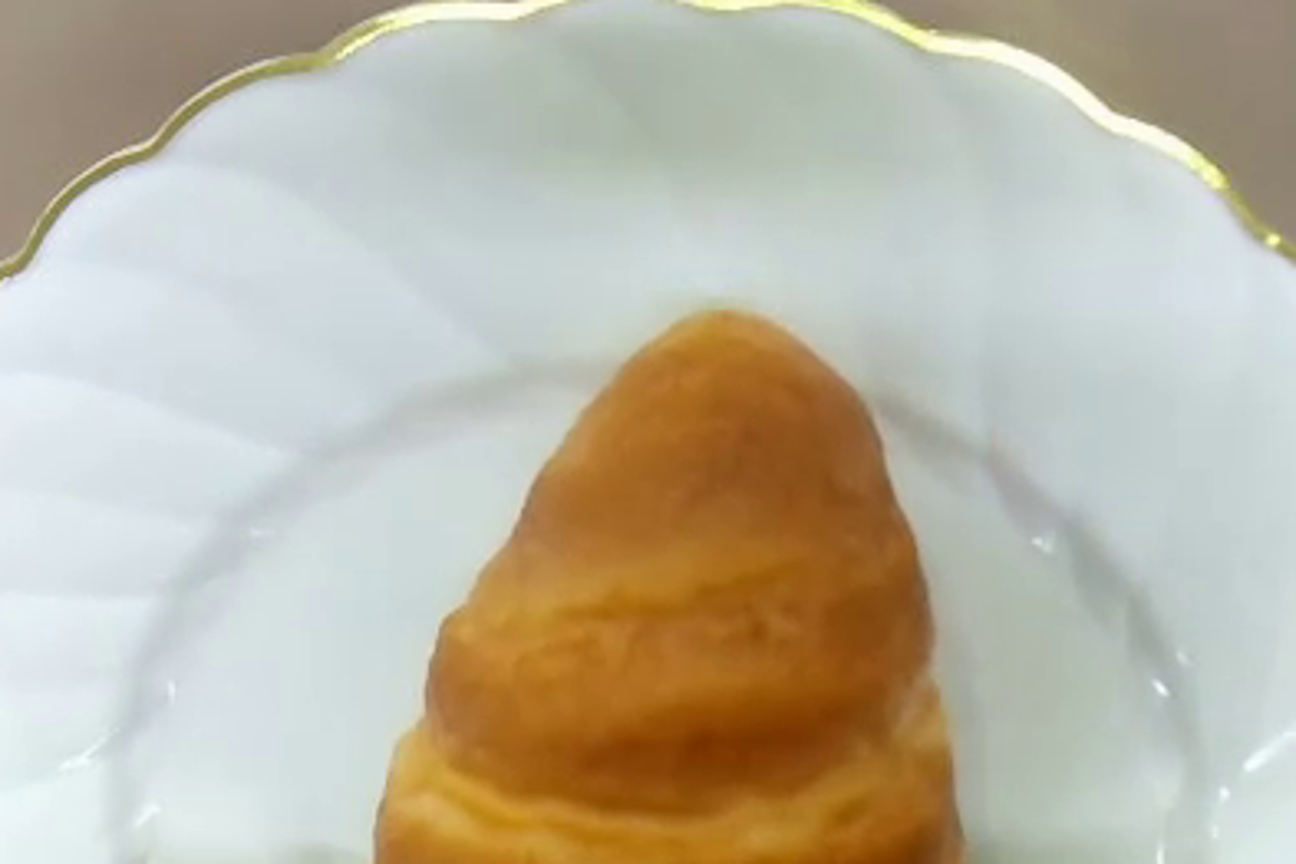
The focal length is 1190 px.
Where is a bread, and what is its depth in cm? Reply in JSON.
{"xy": [671, 839], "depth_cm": 10.2}
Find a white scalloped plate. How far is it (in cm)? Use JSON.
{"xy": [206, 443], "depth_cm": 11.9}
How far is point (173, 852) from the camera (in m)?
0.139
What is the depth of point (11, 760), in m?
0.136
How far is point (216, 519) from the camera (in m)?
0.122
